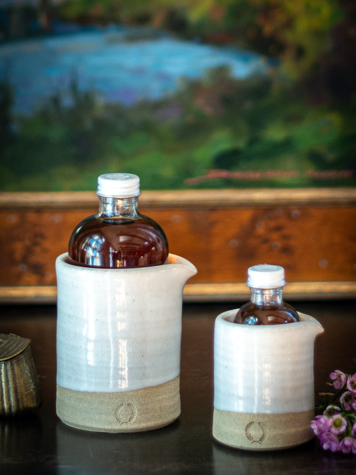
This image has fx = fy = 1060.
For the glass bottle of maple syrup at <117, 229>, the width is 7.0 cm.
From the image, the width of the small white ceramic pitcher at <119, 346> is estimated at 9.1 cm.
As far as I can tell, the small white ceramic pitcher at <119, 346> is 77.9 cm from the camera.
In this image, the depth of the glass bottle of maple syrup at <117, 229> is roughly 78.0 cm.
As far as I can tell, the white screw cap at <118, 185> is 77.6 cm from the camera.
Based on the photo, the length of the white screw cap at <118, 185> is estimated at 3.0 cm.
The estimated depth of the bottle neck at <118, 206> from the camera is 79.1 cm.
